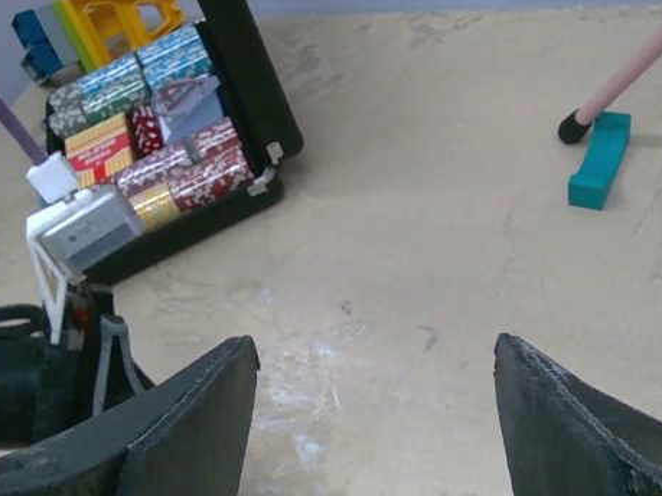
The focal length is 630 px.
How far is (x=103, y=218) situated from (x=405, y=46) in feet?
1.383

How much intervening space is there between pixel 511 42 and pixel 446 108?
99 mm

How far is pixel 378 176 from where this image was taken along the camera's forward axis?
53.4cm

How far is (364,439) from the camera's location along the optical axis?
39.7cm

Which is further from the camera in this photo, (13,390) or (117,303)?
(117,303)

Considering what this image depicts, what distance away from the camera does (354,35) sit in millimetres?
671

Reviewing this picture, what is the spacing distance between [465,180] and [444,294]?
108 millimetres

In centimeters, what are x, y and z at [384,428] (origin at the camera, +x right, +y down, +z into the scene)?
(3.5, 11.6, 39.6)

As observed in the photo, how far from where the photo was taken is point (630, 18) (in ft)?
1.800

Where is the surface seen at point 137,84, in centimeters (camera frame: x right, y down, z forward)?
(-19.7, -16.8, 66.5)

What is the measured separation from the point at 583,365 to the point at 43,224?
1.014 feet

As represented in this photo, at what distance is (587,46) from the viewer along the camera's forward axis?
545mm

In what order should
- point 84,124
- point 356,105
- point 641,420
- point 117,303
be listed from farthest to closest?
point 84,124, point 356,105, point 117,303, point 641,420

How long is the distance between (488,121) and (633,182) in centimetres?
13.5

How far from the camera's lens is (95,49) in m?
0.735

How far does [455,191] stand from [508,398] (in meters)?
0.376

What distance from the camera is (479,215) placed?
1.553 ft

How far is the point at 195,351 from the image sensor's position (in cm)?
48.6

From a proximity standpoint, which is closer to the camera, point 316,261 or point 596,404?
point 596,404

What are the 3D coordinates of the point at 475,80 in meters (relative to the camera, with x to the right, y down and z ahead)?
(0.132, -0.152, 0.567)

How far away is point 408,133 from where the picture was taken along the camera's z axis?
552 mm

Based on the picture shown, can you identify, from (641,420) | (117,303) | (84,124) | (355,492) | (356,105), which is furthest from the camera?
(84,124)

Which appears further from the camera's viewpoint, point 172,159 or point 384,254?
point 172,159
